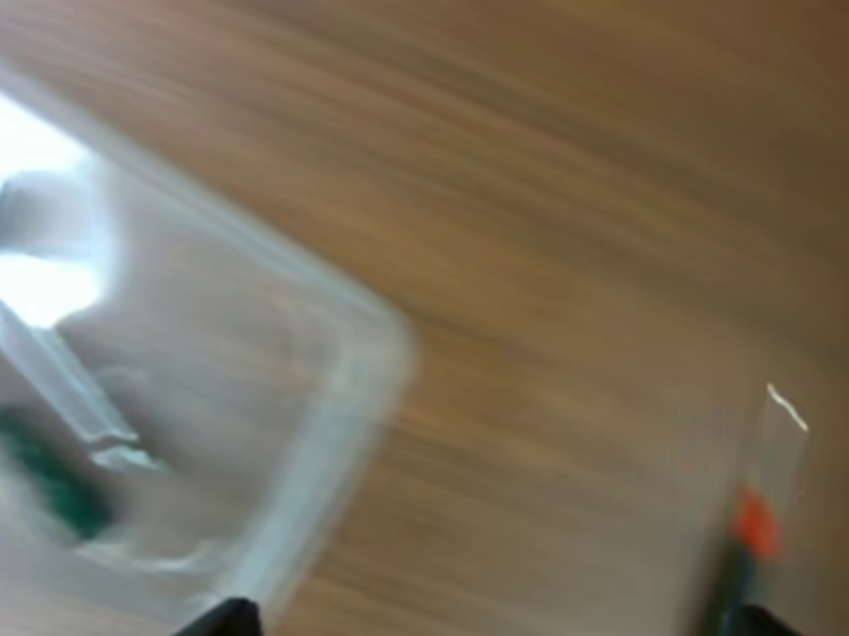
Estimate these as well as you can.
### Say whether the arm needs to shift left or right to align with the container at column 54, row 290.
left

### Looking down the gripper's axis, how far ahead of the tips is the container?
21.7 cm

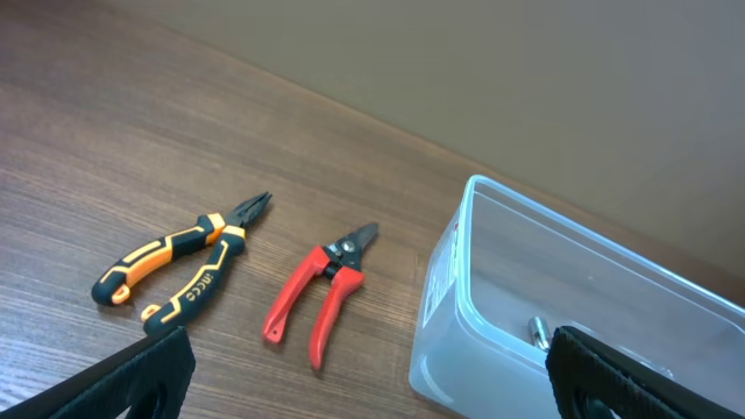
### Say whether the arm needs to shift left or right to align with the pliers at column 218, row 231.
left

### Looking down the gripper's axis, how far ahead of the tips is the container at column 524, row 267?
23.5 cm

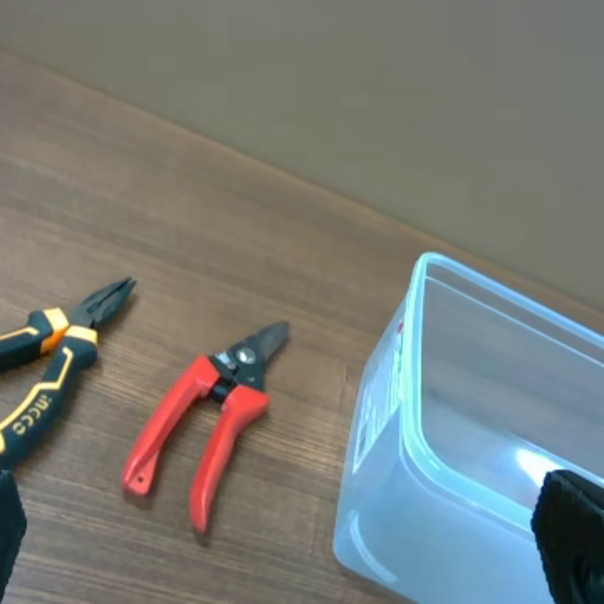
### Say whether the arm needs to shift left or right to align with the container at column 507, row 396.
right

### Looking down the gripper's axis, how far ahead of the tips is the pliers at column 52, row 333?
18.0 cm

